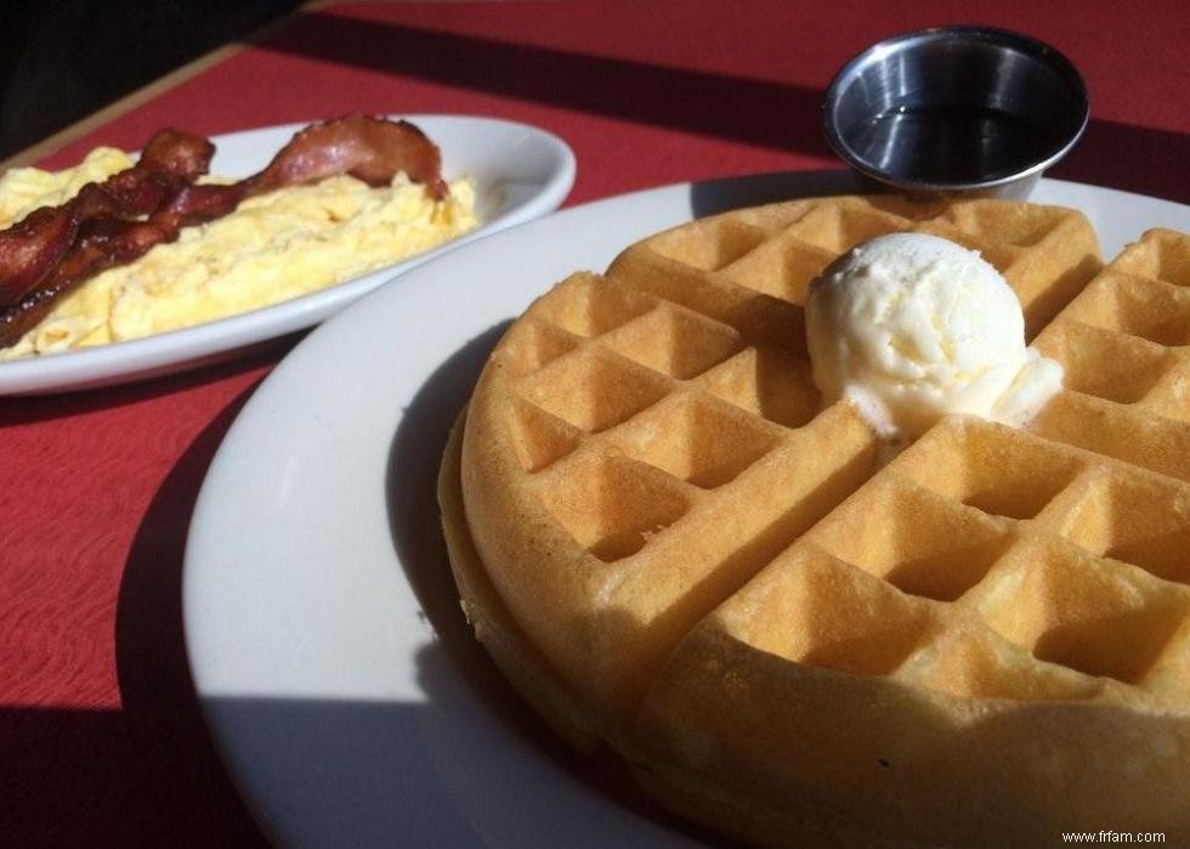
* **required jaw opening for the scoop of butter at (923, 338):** 5.0 cm.
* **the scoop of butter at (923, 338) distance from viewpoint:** 32.3 cm.
